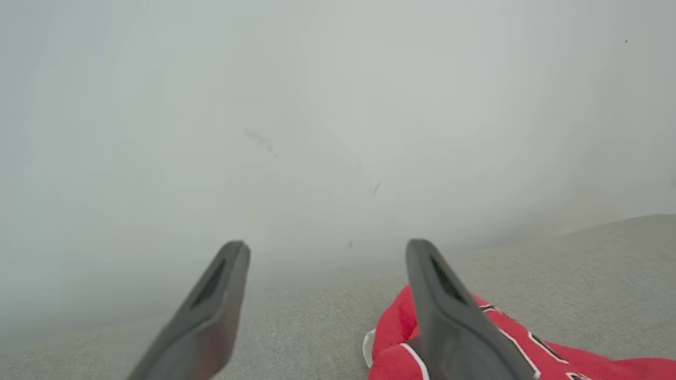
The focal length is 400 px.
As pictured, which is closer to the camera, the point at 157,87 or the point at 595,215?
the point at 157,87

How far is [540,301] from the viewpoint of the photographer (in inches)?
14.21

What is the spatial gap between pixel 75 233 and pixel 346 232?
326 millimetres

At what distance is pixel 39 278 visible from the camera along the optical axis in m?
0.414

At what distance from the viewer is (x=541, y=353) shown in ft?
0.762

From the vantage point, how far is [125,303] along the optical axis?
46.8cm

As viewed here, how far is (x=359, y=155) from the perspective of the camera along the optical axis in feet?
1.604

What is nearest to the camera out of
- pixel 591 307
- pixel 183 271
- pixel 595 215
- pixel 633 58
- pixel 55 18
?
pixel 55 18

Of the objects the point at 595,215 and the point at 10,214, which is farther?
the point at 595,215

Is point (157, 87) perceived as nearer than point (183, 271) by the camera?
Yes

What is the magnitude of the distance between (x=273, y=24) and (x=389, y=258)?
37.6 centimetres

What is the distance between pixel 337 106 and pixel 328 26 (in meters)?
0.086

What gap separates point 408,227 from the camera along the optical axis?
23.07 inches

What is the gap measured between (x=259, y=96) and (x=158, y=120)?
10.3 centimetres

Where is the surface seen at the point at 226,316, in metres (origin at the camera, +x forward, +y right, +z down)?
(0.081, -0.023, 0.027)

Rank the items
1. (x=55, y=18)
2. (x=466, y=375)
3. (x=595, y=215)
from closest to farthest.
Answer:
(x=466, y=375) < (x=55, y=18) < (x=595, y=215)

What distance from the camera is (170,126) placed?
1.270ft

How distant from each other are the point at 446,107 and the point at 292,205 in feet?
0.748

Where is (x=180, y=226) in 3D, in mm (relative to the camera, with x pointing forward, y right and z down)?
(445, -181, 43)

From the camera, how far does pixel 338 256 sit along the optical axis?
56.4 centimetres

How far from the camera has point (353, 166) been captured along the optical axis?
0.493 m

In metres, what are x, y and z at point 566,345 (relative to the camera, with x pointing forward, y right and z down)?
(0.313, 0.179, 0.122)

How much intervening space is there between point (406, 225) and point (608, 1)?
1.269 feet
